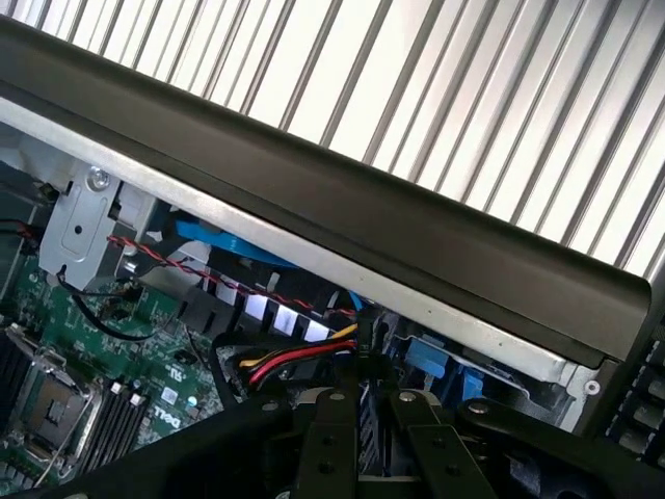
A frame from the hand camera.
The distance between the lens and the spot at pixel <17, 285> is 38.3 cm.
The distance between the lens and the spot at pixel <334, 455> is 7.6 cm.
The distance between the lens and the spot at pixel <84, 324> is 36.8 cm.
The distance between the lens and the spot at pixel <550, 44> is 30.9 cm.
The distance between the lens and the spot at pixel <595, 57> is 30.3 cm.
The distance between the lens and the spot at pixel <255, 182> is 17.0 cm.
